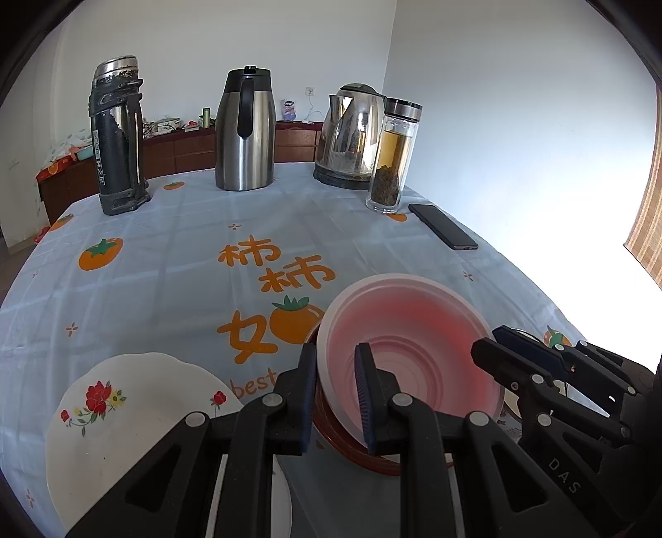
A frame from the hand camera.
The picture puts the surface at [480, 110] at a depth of 1230 millimeters.
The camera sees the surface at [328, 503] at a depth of 120 millimeters.
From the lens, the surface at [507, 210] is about 1295 millimeters away.
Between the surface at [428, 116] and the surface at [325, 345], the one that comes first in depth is the surface at [325, 345].
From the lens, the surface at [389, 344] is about 171 millimeters away.
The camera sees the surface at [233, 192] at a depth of 456 millimeters.
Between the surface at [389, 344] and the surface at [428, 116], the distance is 2261 millimeters.
